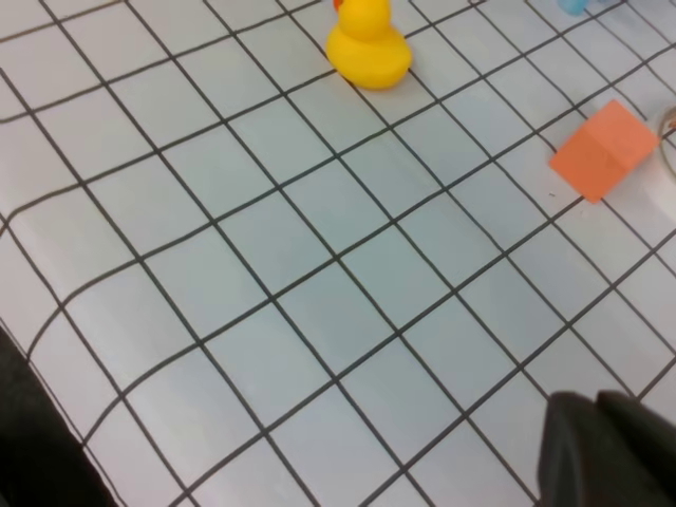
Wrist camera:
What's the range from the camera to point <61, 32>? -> I'd say 337 mm.
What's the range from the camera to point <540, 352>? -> Maybe 323 mm.
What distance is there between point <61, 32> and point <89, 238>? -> ~122 mm
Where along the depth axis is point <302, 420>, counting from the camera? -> Looks like 277 mm.
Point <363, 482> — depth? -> I'd say 272 mm.
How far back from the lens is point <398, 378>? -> Somewhere near 297 mm.
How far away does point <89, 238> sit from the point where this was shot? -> I'd say 292 mm.
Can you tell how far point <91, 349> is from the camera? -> Somewhere near 273 mm.
